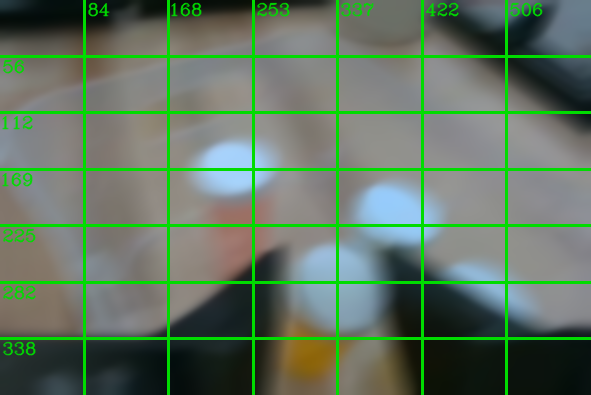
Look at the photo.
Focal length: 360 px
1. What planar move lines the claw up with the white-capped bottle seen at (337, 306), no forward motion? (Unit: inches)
Right by 0.1in / down by 0.1in
